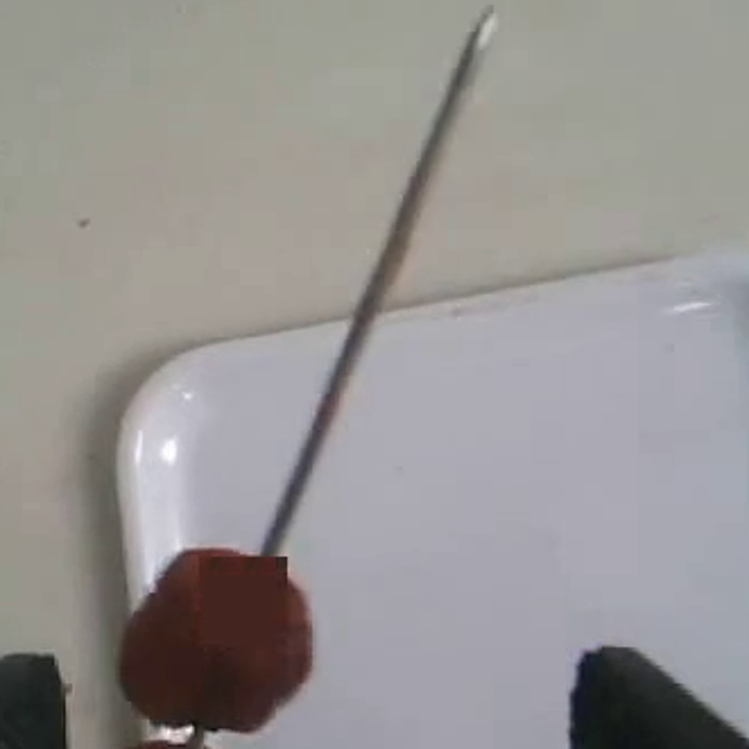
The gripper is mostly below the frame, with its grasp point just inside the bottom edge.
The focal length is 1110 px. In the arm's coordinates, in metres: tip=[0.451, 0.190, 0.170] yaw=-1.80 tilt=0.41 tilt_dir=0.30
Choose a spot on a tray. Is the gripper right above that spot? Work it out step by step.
Tray: pixel (621, 455)
Going straight down, the gripper lands at: (447, 549)
Error right in the picture ≈ 0.045 m
Error up in the picture ≈ 0.026 m
Picture right, in the arm's axes = (cos(yaw), sin(yaw)) = (cos(-1.80), sin(-1.80)) = (-0.227, -0.974)
Picture up, in the arm's axes = (-sin(yaw), cos(yaw)) = (0.974, -0.227)
Move = error right * picture right + error up * picture up = 0.045 * (-0.227, -0.974) + 0.026 * (0.974, -0.227) = (0.015, -0.050) m
New position = tip + move = (0.451, 0.190) + (0.015, -0.050) = (0.466, 0.140) m
Length of the move = sqrt(0.015^2 + (-0.050)^2) = 0.052 m
Lined up (within 0.02 m)? 0.052 >= 0.02, so no
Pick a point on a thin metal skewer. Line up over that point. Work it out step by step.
Thin metal skewer: pixel (399, 234)
Going straight down, the gripper lands at: (447, 549)
Error right in the picture ≈ -0.016 m
Error up in the picture ≈ 0.087 m
Picture right, in the arm's axes = (cos(yaw), sin(yaw)) = (cos(-1.80), sin(-1.80)) = (-0.227, -0.974)
Picture up, in the arm's axes = (-sin(yaw), cos(yaw)) = (0.974, -0.227)
Move = error right * picture right + error up * picture up = -0.016 * (-0.227, -0.974) + 0.087 * (0.974, -0.227) = (0.088, -0.004) m
New position = tip + move = (0.451, 0.190) + (0.088, -0.004) = (0.539, 0.186) m
Length of the move = sqrt(0.088^2 + (-0.004)^2) = 0.088 m
Lined up before moving (within 0.02 m)? 0.088 >= 0.02, so no
